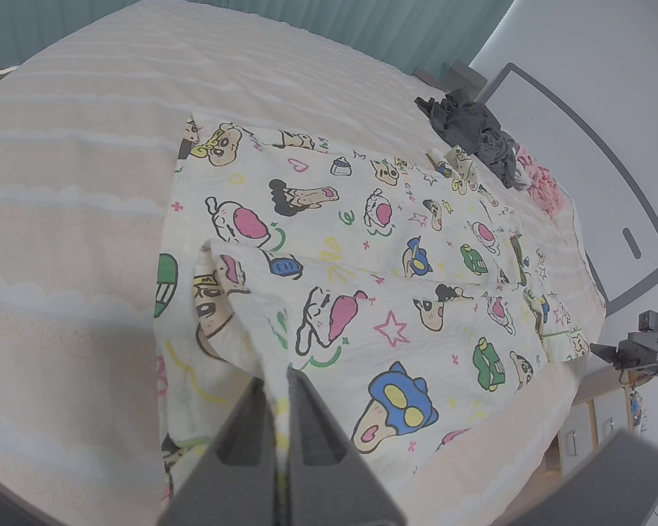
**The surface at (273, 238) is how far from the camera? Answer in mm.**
165

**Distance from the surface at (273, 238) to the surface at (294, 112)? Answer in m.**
0.22

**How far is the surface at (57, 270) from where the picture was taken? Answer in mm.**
87

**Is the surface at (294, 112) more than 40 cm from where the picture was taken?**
No.

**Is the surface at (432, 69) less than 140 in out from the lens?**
Yes.

